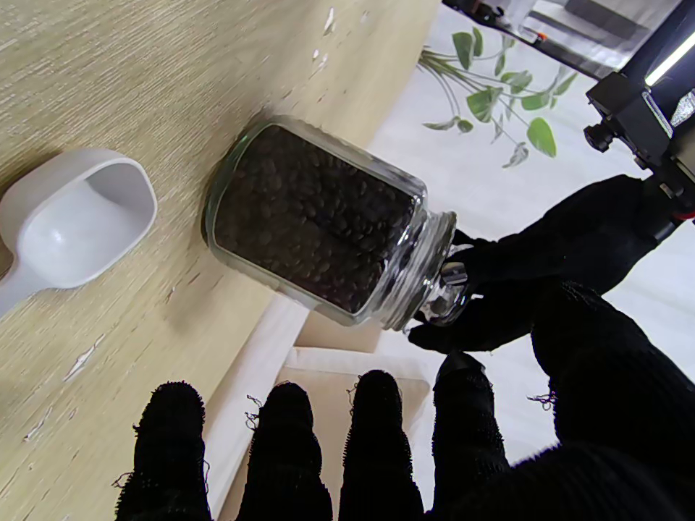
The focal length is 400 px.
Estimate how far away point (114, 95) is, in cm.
13.8
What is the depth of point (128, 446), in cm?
31.8
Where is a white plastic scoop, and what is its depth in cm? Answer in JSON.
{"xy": [76, 210], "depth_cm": 13.0}
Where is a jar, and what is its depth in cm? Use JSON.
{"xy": [321, 223], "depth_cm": 24.1}
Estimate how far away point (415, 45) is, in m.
0.762
